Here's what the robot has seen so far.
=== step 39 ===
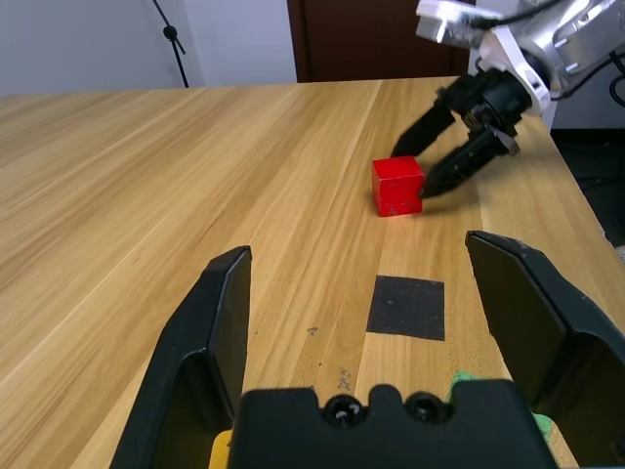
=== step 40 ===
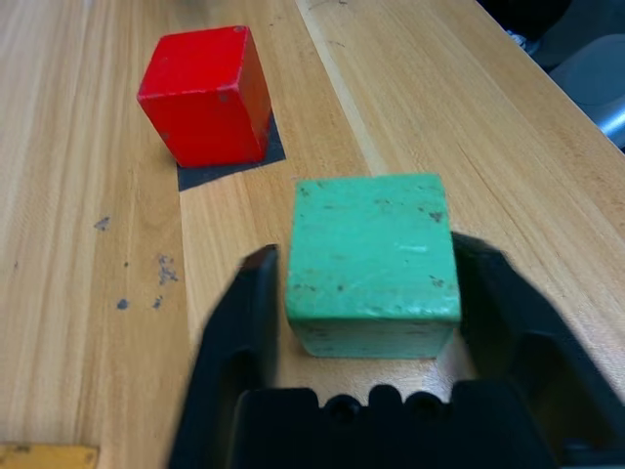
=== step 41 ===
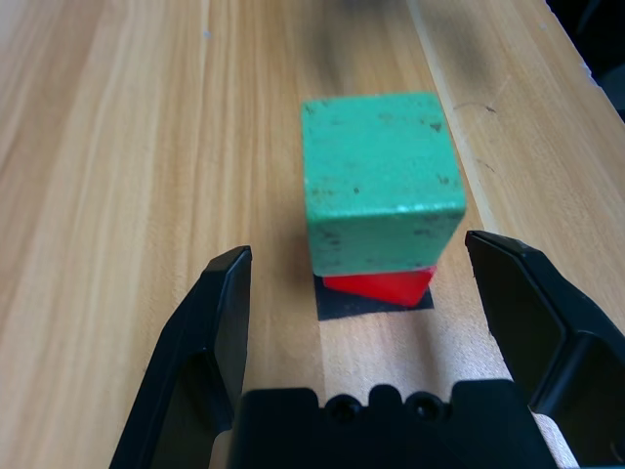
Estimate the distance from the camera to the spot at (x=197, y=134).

Roughly 0.22 m

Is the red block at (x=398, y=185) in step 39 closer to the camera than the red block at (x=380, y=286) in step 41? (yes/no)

No

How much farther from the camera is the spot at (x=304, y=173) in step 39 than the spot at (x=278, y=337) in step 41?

0.28 m

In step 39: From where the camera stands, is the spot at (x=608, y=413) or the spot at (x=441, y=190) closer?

The spot at (x=608, y=413)

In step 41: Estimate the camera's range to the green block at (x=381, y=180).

Roughly 0.10 m

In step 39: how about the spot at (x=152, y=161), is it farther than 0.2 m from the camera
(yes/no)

Yes

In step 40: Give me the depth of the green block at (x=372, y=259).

Roughly 0.09 m

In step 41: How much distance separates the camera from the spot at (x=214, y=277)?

Roughly 0.10 m

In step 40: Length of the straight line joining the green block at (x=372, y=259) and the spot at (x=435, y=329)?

Roughly 0.02 m

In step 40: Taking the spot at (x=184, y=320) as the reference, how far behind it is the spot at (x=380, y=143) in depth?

Roughly 0.03 m

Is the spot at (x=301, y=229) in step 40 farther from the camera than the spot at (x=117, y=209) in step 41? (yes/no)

No

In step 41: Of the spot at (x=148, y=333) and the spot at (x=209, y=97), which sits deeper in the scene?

The spot at (x=209, y=97)

